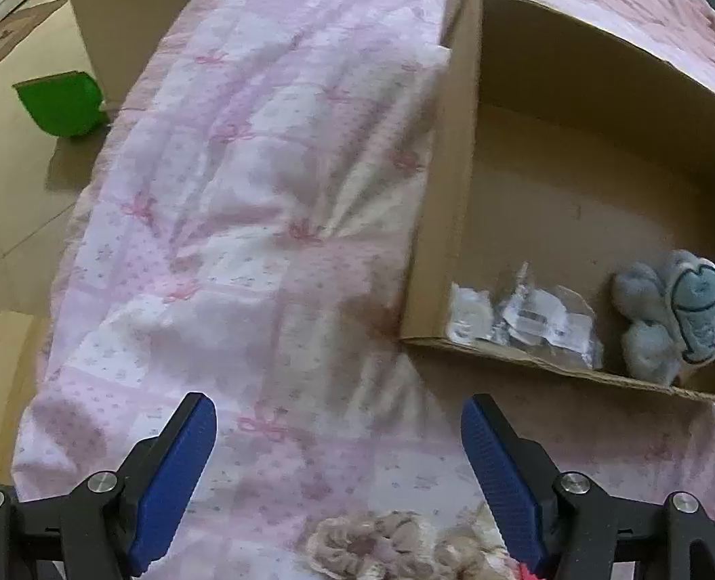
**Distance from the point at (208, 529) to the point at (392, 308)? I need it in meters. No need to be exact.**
roughly 0.15 m

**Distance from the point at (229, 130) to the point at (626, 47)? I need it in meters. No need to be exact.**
roughly 0.27 m

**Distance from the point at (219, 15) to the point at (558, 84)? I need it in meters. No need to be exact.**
roughly 0.27 m

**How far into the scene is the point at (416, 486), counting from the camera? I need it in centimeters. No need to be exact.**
roughly 19 cm

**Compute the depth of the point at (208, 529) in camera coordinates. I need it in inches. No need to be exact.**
roughly 7 in

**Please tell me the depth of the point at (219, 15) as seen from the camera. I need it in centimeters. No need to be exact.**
roughly 29 cm

